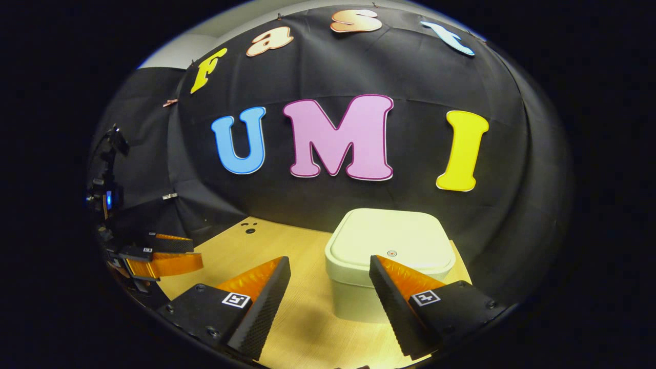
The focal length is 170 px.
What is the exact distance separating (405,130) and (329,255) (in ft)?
1.35

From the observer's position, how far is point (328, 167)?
53.0 centimetres

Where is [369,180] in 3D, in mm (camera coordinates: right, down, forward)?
(129, -39, 504)

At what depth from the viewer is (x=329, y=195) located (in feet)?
1.94

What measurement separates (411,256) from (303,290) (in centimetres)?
36.6

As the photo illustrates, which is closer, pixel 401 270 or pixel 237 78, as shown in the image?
pixel 401 270

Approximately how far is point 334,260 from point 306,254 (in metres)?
0.42

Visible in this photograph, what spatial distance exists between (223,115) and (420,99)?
73.7cm

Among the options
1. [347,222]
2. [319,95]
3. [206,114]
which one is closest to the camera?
[347,222]

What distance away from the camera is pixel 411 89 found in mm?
339

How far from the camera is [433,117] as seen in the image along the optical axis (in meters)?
0.35

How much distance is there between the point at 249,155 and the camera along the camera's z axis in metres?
0.59

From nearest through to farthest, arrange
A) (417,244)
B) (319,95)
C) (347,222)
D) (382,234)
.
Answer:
(417,244)
(382,234)
(347,222)
(319,95)

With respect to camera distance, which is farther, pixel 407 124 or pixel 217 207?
pixel 217 207

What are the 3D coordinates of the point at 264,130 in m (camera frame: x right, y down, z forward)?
(-0.229, -0.247, 0.530)

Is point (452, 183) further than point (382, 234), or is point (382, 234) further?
point (452, 183)

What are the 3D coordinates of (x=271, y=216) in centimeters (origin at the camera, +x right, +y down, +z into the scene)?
(-28.5, 14.2, 78.8)

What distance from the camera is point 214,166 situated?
68.8 cm

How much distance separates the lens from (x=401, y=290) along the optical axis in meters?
0.08

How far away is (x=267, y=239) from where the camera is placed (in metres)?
0.69

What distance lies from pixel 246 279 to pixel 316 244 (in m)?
0.59

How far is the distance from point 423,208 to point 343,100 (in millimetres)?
471

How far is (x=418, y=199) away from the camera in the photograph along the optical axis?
48.9 centimetres
